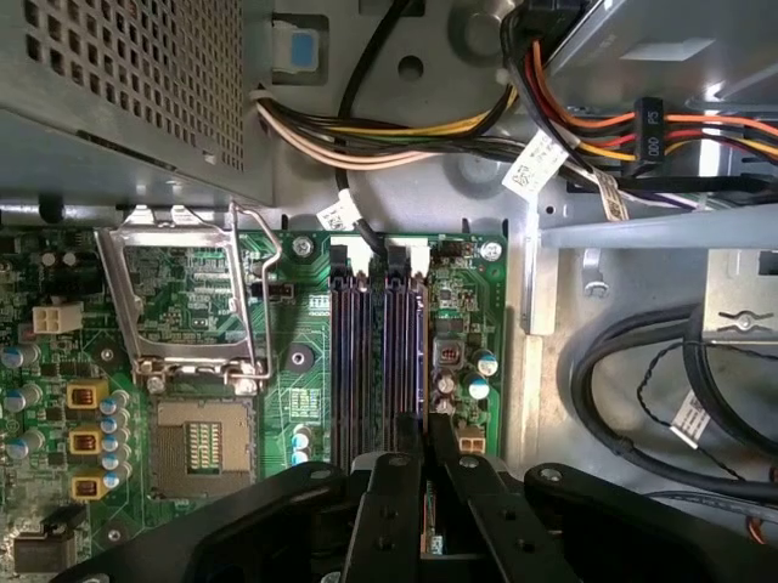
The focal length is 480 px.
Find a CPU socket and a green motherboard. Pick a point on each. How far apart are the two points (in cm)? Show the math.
CPU socket: at (206, 443), depth ≈ 19.1 cm
Green motherboard: at (291, 377), depth ≈ 18.9 cm
Gap in the image plane ≈ 4.4 cm
Depth gap = 19.1 - 18.9 = 0.2 cm
Total distance = √(gap in the image plane² + depth gap²) = √(4.4² + 0.2²) = 4.4 cm
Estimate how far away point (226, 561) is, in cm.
8.7
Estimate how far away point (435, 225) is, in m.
0.194
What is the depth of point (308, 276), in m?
0.186
